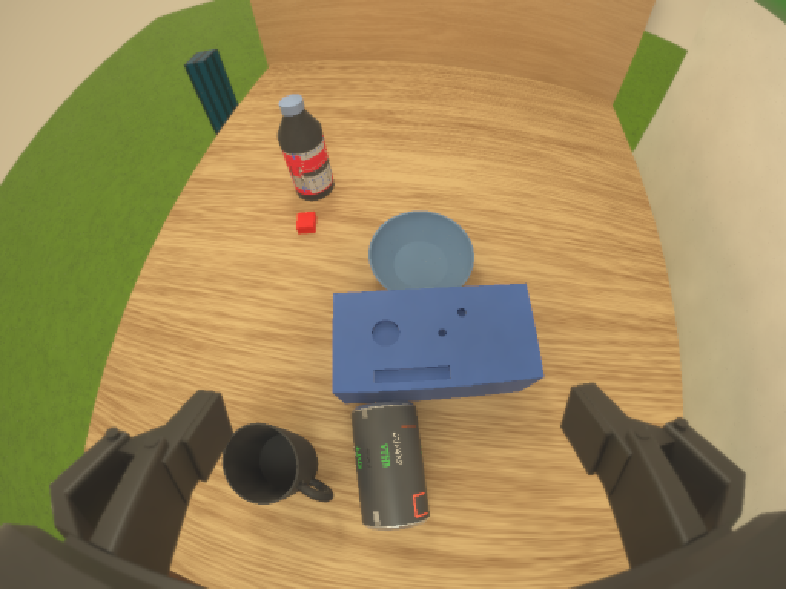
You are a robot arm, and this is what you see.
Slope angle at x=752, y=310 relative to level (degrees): 90°
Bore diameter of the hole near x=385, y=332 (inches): 1.0 inches
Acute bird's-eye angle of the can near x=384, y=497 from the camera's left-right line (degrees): 84°
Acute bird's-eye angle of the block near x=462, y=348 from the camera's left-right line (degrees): 3°
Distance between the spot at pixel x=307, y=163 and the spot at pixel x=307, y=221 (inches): 3.2 inches
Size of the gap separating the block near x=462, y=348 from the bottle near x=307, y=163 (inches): 7.7 inches
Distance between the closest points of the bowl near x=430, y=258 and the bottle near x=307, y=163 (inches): 4.7 inches
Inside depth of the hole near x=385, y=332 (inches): 0.3 inches
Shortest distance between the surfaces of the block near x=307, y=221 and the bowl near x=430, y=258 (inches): 3.6 inches
